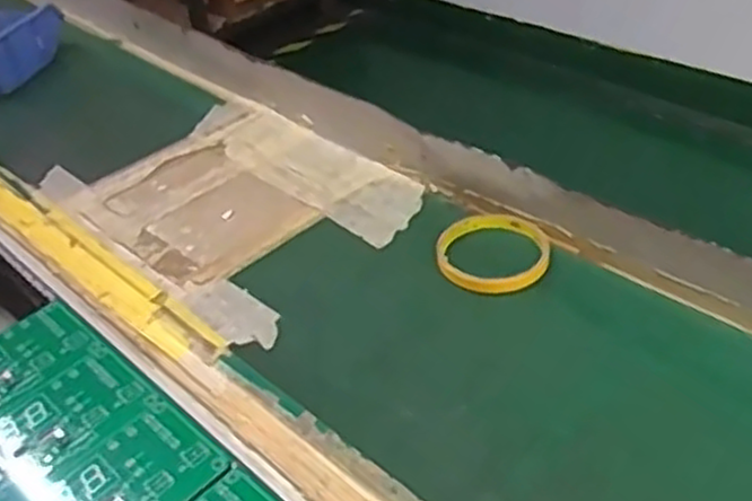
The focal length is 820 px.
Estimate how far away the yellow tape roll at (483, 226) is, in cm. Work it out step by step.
Edges: (435, 254), (550, 254)
Real size ~ 9.0 cm
Size in pixels = 550 - 435 = 115 px
Depth = focal length * real size / size in pixels = 820 * 9.0 / 115 = 64.2 cm
